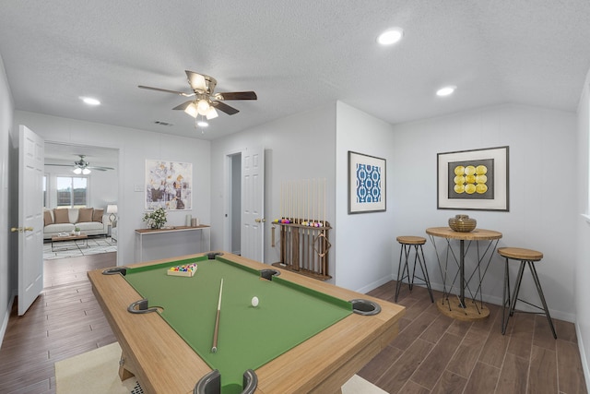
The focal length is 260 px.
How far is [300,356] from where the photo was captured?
899 millimetres

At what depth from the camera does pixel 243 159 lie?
14.4ft

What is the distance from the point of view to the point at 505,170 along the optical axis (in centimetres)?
310

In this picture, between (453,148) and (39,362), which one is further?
(453,148)

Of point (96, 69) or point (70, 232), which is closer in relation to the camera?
point (96, 69)

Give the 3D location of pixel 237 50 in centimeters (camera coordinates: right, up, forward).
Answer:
(-45, 115, 204)

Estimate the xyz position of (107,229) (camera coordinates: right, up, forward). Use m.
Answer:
(-5.89, -1.01, 8.19)

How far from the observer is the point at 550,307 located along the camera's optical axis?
2834mm

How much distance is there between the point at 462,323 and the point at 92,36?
4.10m

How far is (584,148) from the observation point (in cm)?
214

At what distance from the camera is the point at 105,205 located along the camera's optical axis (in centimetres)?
888

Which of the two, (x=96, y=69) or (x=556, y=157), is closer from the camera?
(x=96, y=69)

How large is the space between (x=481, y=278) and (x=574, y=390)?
1.56 m

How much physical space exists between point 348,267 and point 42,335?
10.4 ft

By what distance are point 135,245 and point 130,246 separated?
0.26 ft

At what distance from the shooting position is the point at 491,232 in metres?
2.86

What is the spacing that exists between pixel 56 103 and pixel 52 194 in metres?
6.91

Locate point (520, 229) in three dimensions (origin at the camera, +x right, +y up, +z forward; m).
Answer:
(2.60, -0.37, 3.01)

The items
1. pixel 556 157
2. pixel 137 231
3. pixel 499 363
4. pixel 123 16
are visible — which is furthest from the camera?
pixel 137 231

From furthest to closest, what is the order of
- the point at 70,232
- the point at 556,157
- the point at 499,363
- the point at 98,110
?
the point at 70,232 > the point at 98,110 > the point at 556,157 > the point at 499,363

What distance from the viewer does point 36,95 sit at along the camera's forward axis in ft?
9.68

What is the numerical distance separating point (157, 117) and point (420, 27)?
353 cm

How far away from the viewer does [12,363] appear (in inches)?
80.9
